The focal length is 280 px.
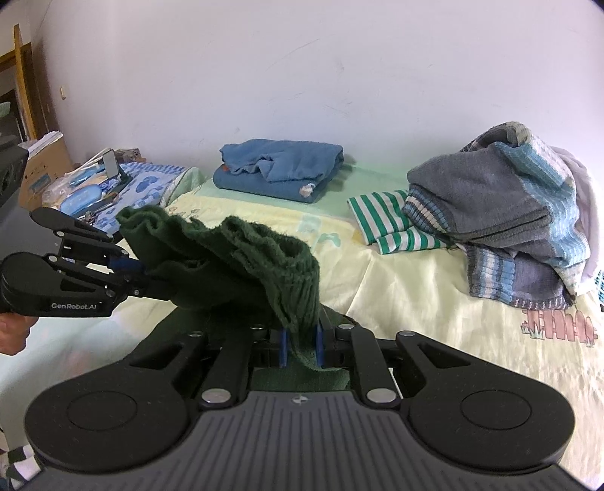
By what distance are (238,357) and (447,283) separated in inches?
11.95

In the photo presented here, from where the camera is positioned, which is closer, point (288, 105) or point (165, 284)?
point (165, 284)

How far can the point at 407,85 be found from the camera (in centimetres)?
44.6

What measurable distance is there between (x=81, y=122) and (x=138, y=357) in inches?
69.51

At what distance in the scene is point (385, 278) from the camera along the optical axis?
325mm

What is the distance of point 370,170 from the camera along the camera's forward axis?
0.57 metres

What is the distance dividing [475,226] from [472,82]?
0.30 m

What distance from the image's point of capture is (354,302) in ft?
0.99

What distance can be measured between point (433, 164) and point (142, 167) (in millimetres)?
903

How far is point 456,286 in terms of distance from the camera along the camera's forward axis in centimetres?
29.8

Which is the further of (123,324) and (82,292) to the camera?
(123,324)

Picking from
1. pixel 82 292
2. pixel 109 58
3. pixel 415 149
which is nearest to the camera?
pixel 82 292

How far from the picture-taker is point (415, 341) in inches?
3.15

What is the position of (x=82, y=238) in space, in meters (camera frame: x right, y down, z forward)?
(-0.185, -0.005, 0.185)

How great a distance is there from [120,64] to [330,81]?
0.86 metres

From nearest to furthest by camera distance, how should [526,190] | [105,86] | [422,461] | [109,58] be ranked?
1. [422,461]
2. [526,190]
3. [109,58]
4. [105,86]

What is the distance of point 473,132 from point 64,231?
62.6 cm

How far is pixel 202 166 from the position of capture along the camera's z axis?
84.0cm

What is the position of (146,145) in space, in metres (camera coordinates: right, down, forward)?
(-0.611, -0.391, 0.934)

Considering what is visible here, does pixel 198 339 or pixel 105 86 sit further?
pixel 105 86

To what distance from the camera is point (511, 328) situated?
23.5cm

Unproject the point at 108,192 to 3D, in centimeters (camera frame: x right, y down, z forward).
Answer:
(-59.0, -15.8, 70.3)

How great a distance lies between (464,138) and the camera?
0.45 meters
